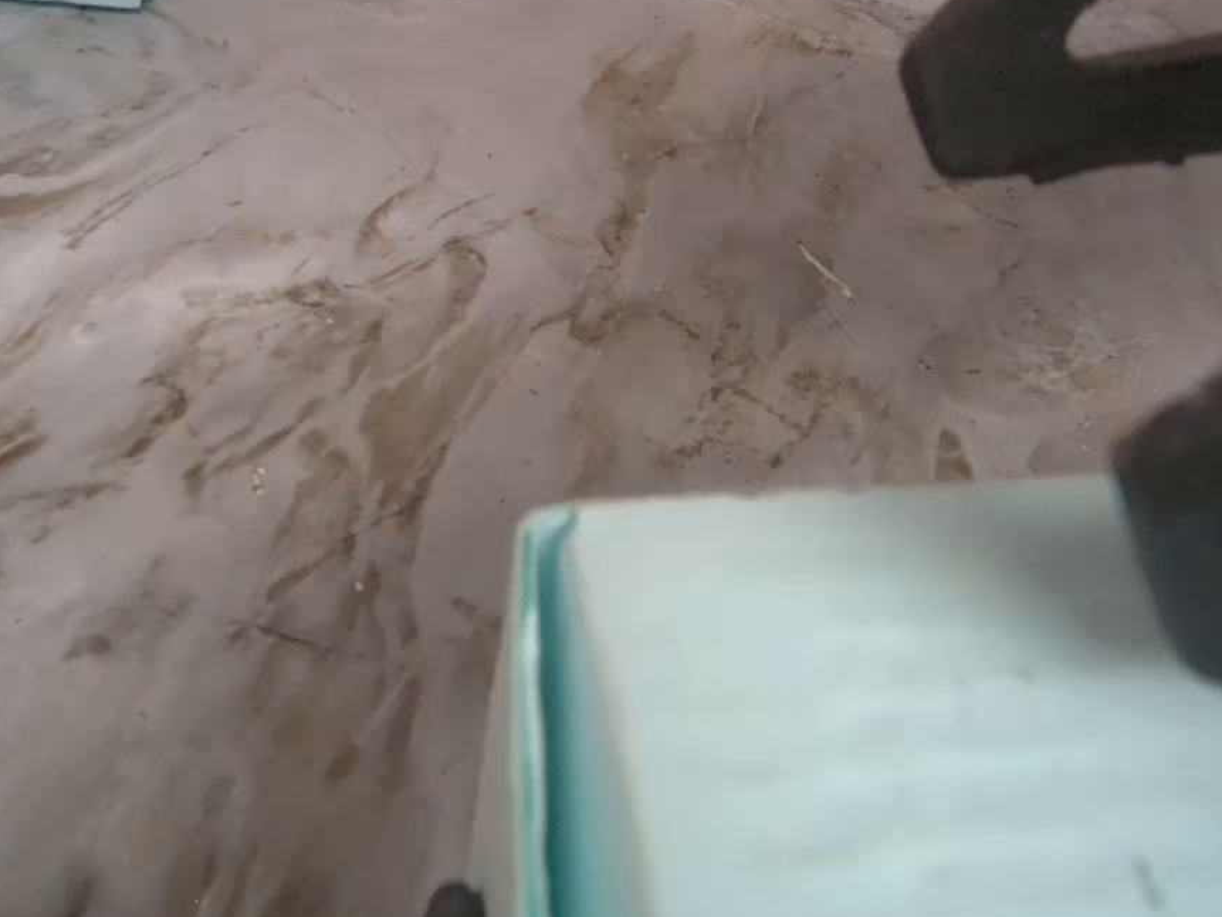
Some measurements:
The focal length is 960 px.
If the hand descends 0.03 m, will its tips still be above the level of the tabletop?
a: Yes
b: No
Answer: a
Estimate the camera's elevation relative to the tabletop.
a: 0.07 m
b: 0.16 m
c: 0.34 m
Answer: b
